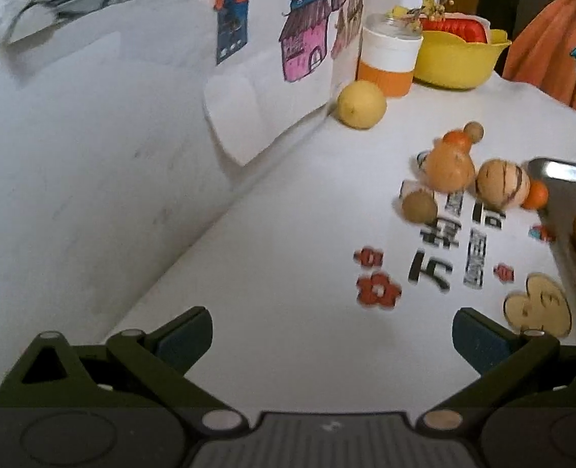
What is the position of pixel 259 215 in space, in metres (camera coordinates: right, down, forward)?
(-0.023, -0.014, 0.305)

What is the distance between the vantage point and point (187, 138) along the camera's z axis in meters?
0.242

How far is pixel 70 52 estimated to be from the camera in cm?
13.9

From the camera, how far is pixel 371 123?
1.351 feet

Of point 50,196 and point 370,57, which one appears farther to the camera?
point 370,57

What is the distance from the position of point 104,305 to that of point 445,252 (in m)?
0.250

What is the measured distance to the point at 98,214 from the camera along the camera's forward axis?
0.194 metres

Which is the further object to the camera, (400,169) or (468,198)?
(400,169)

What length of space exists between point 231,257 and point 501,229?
23.4cm

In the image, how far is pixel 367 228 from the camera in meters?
0.299

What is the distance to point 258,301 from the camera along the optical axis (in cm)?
24.4

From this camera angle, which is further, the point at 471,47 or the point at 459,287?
the point at 471,47

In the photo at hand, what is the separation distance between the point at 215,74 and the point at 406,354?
0.223 metres

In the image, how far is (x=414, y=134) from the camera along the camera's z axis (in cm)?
42.1

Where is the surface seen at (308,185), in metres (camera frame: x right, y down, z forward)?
(0.018, -0.044, 0.339)

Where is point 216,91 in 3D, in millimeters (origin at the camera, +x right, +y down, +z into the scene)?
(-52, -99, 248)

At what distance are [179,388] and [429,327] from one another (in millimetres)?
194

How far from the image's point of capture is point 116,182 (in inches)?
7.85

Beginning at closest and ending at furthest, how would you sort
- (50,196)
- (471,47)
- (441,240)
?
1. (50,196)
2. (441,240)
3. (471,47)

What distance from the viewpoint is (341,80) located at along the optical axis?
43.5cm

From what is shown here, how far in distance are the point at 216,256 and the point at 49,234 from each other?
0.128m

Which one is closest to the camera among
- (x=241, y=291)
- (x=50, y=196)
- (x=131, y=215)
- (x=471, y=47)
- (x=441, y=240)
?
(x=50, y=196)

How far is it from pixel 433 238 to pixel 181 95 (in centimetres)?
22.0
